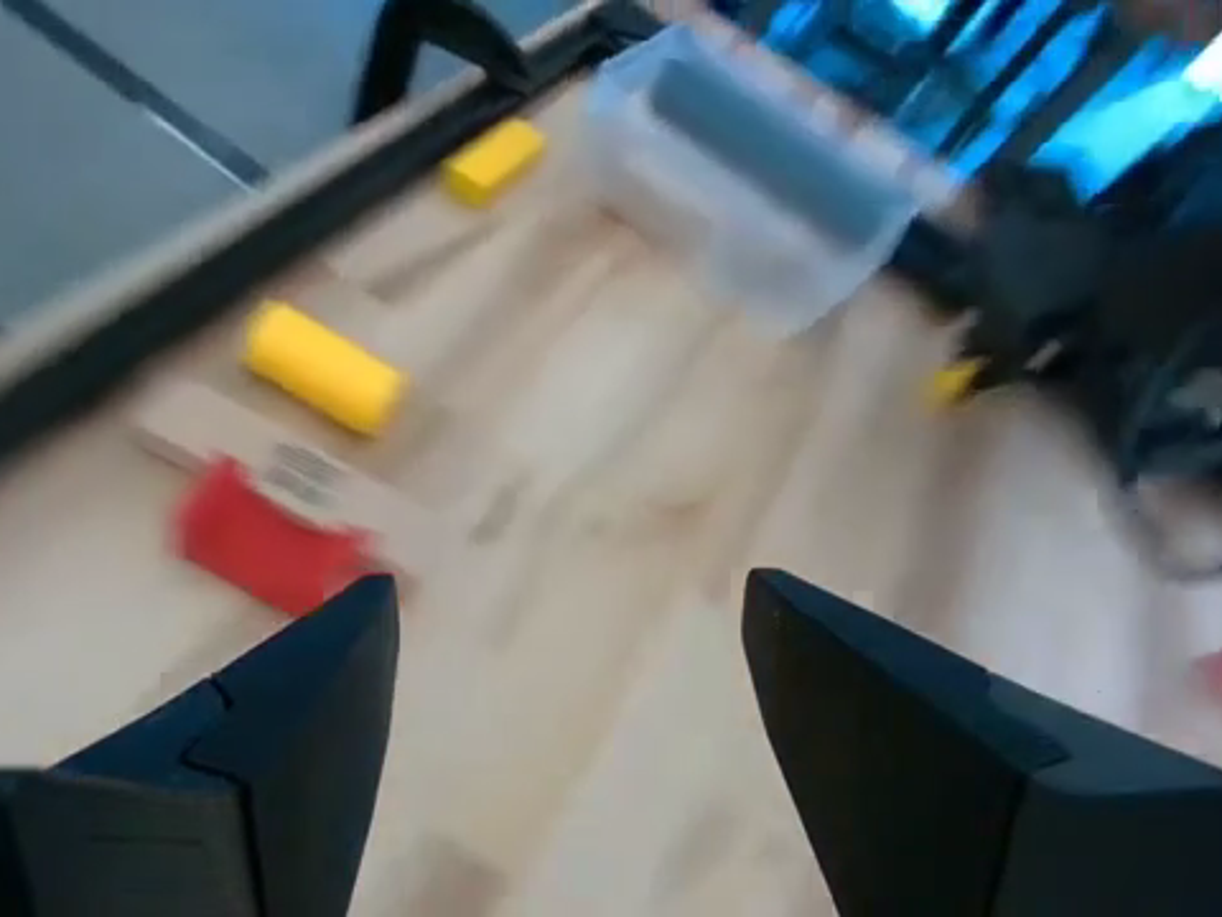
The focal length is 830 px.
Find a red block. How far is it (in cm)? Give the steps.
Location: (286, 559)
Edges: (249, 591), (291, 512)
Apparent size = sqrt((291 - 249)**2 + (591 - 512)**2) = 89 px
Real size ~ 3.1 cm
Depth = focal length * real size / apparent size = 830 * 3.1 / 89 = 28.9 cm
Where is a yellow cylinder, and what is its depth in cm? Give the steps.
Location: (301, 357)
Edges: (250, 325), (394, 411)
Apparent size = sqrt((394 - 250)**2 + (411 - 325)**2) = 168 px
Real size ~ 6.6 cm
Depth = focal length * real size / apparent size = 830 * 6.6 / 168 = 32.6 cm
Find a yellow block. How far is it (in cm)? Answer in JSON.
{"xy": [495, 161], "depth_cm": 45.5}
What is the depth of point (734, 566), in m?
0.374
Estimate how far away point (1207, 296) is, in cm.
32.3
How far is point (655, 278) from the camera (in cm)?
46.9
